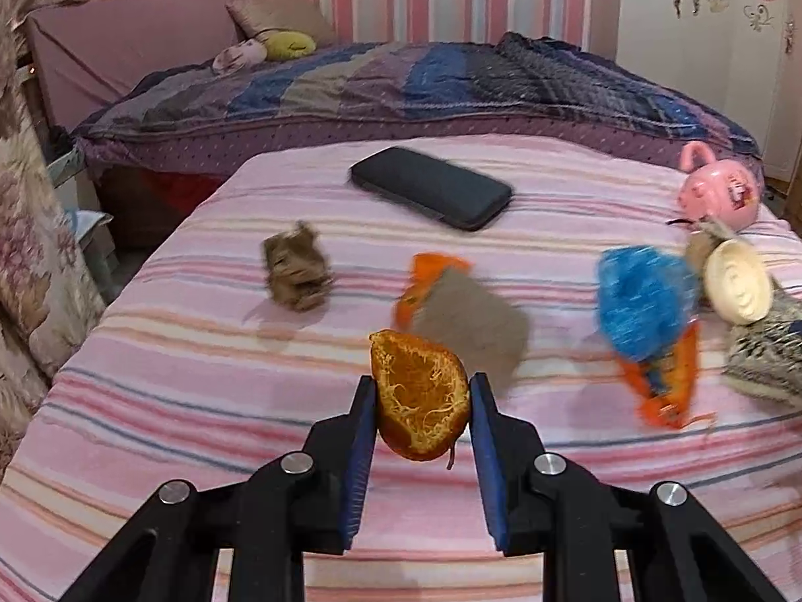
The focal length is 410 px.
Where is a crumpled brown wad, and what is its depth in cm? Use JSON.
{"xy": [297, 274], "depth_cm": 23.0}
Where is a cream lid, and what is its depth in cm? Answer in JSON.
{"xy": [736, 281], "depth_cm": 23.0}
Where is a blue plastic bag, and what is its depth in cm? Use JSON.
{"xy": [643, 301], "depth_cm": 18.6}
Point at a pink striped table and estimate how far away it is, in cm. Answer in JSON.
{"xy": [191, 396], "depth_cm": 19.3}
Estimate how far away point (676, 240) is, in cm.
32.7
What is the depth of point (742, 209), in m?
0.305
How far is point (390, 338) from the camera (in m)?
0.126
